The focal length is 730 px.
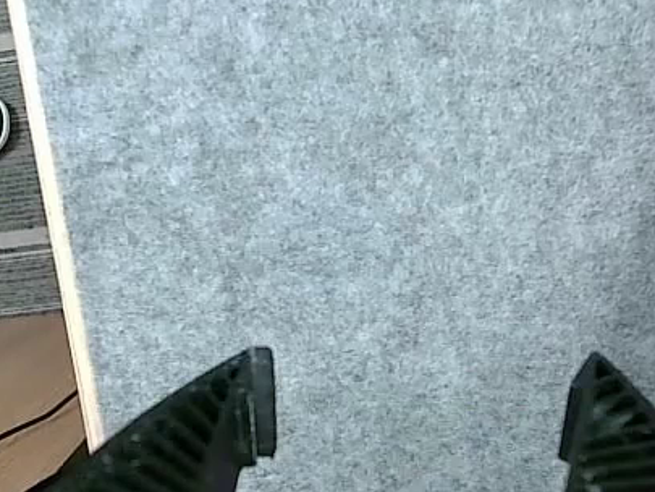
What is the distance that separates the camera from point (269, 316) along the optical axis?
201 millimetres

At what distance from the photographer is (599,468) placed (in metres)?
0.099

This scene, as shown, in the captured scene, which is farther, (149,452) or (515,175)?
(515,175)

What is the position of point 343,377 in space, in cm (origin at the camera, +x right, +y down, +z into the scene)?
(0.4, 3.6, 20.3)

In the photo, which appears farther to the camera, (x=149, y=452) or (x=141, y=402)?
(x=141, y=402)

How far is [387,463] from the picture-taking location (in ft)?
0.677

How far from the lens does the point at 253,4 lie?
0.189 metres

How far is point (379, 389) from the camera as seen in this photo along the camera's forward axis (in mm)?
203

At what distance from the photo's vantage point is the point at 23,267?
1.075 meters

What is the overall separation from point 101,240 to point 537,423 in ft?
0.425

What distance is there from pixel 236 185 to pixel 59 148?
4.9cm

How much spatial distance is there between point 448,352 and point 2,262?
101.3 centimetres

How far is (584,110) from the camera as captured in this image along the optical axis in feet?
0.624

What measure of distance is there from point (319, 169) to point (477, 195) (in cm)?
4.2

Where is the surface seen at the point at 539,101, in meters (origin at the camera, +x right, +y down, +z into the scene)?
(0.054, -0.037, 0.190)

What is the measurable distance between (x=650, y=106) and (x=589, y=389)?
3.97 inches

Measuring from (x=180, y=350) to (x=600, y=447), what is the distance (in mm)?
129

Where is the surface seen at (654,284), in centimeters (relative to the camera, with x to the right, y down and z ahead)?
(8.6, 1.0, 19.7)

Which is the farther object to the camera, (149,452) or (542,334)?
(542,334)

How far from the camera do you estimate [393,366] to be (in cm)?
20.2

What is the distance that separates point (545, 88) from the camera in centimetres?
19.0
